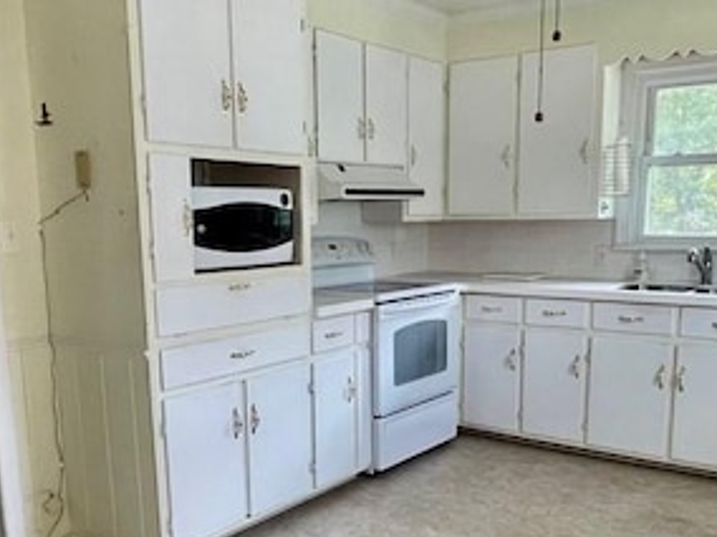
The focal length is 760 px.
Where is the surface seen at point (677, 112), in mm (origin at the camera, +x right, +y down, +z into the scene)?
(1780, -845, 4358)

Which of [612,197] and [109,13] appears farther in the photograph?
[612,197]

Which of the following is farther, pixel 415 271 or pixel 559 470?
pixel 415 271

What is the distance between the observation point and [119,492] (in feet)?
9.42

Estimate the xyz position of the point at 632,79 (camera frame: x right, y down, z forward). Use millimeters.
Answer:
(1547, -1039, 4442)

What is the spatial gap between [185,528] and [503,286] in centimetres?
228

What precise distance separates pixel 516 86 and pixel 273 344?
2339 mm

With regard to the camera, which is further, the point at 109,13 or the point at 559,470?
the point at 559,470

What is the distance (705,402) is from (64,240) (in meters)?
3.02

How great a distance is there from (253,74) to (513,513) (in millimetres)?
2184

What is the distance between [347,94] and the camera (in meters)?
4.07

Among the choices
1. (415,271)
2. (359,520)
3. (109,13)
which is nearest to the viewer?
(109,13)

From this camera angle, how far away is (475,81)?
474 cm

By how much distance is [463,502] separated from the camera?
3471 millimetres

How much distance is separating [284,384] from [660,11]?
280 cm

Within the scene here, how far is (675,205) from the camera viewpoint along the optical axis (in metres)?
4.35

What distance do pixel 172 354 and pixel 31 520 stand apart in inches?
38.6

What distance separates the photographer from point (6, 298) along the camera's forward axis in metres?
2.93

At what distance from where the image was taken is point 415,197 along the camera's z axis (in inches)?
179

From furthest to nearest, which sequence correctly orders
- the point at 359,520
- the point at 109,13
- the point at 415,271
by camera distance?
the point at 415,271
the point at 359,520
the point at 109,13

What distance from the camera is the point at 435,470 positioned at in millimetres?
3928

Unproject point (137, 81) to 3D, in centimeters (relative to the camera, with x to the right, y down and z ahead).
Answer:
(-74, -61, 268)

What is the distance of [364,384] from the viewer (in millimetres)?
3729
